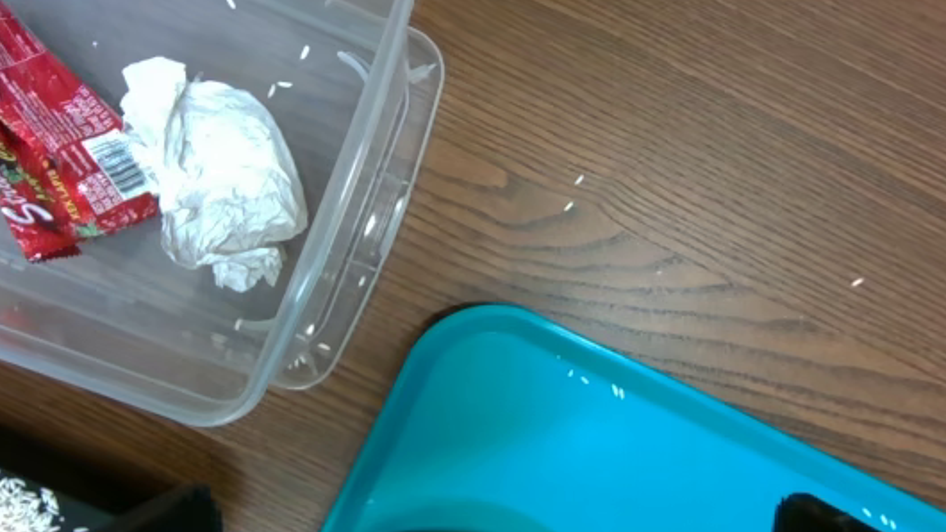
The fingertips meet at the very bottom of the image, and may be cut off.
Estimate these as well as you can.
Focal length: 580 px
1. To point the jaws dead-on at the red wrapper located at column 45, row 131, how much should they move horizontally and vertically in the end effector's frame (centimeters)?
Move the gripper 18.8 centimetres to the left and 3.4 centimetres up.
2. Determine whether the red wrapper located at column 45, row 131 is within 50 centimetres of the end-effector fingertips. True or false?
True.
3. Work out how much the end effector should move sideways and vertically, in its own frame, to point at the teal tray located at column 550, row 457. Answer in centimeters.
The alignment correction needed for the teal tray located at column 550, row 457 in the gripper's frame is 2.8 centimetres to the right and 13.2 centimetres down.
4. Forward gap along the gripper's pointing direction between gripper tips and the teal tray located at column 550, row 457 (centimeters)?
17.0 centimetres ahead.
